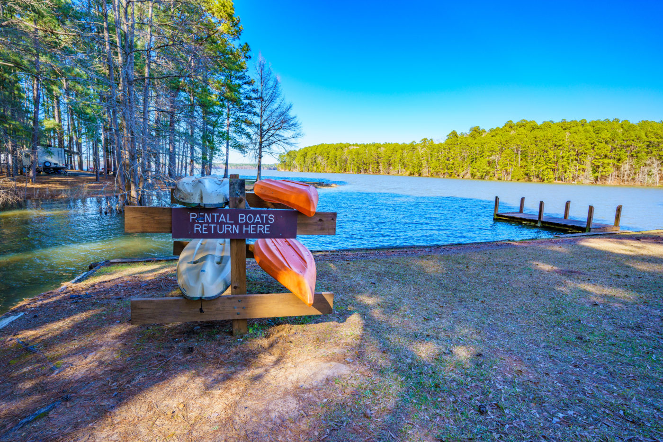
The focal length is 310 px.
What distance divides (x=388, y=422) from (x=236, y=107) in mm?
34498

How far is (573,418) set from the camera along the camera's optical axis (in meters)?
2.39

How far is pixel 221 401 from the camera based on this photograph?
8.23 ft

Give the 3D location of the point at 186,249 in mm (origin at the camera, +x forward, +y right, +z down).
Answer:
(4543, -2137, 423)

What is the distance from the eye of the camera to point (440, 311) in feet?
14.4

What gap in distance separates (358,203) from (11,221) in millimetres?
21409

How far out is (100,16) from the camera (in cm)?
1191

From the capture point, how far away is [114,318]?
12.8ft

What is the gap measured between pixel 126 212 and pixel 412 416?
3.07 metres

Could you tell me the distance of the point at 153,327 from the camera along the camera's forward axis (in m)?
3.68

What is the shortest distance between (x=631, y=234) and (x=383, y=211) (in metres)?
13.0

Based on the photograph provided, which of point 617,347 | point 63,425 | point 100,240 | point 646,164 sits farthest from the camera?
point 646,164

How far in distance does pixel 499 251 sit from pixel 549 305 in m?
4.11

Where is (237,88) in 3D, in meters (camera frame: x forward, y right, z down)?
(30.23, -9.20, -13.06)

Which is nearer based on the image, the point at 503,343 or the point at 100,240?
the point at 503,343

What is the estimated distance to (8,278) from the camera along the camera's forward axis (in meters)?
6.50

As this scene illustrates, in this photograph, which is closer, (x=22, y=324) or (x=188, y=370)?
(x=188, y=370)

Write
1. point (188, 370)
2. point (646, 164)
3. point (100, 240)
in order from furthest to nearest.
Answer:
point (646, 164) → point (100, 240) → point (188, 370)

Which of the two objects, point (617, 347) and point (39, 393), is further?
point (617, 347)

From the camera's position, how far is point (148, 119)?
12.9m

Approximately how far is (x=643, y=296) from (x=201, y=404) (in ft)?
21.9

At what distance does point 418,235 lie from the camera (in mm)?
13742

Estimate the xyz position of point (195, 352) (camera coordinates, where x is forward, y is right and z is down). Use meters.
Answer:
(3.19, -1.41, 1.36)
